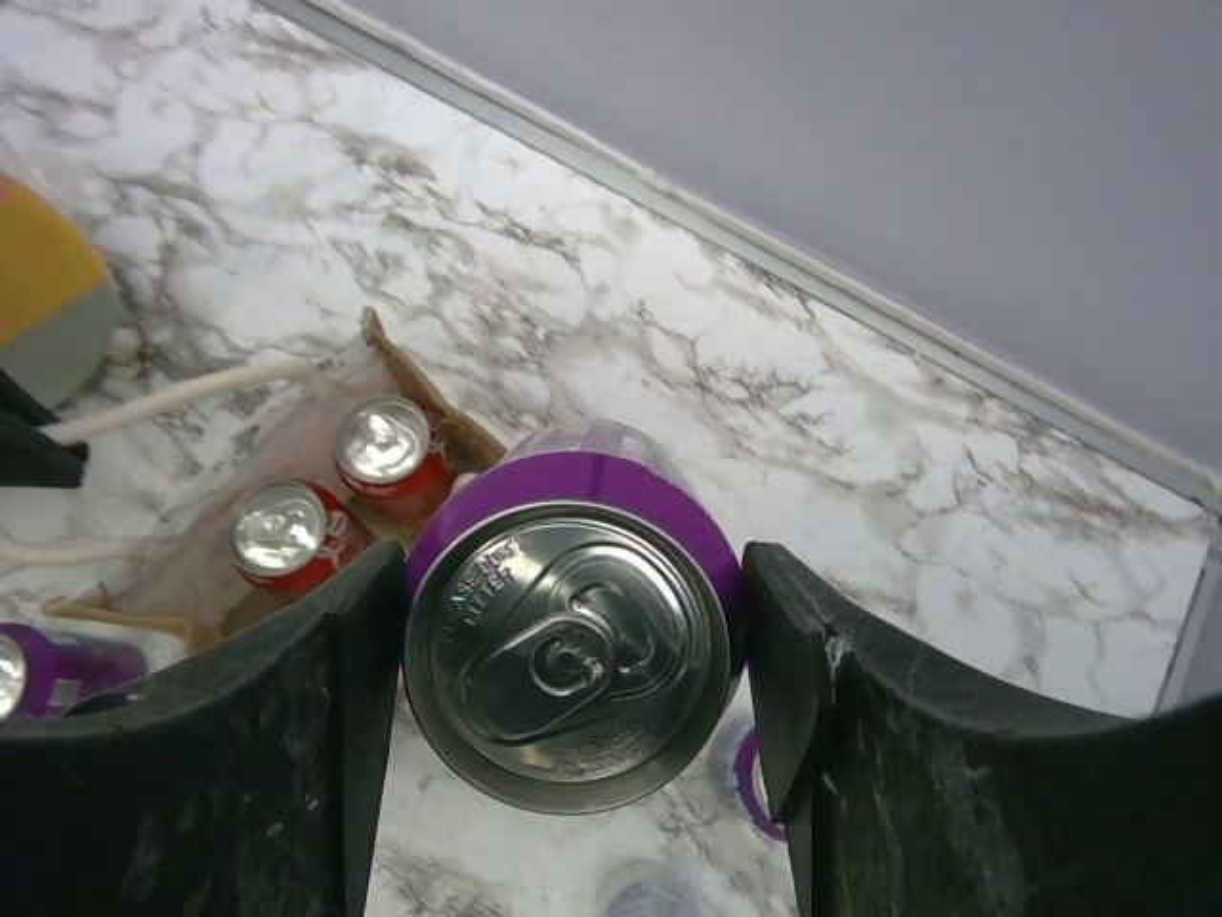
the red aluminium beverage can at (294, 533) depth (from camera) (millimeters): 409
width of the purple beverage can at (575, 644) (millimeters): 61
Euclidean distance the red aluminium beverage can at (294, 533) to the purple beverage can at (575, 644) (millimeters): 332
the purple beverage can at (575, 644) depth (millimeters): 123
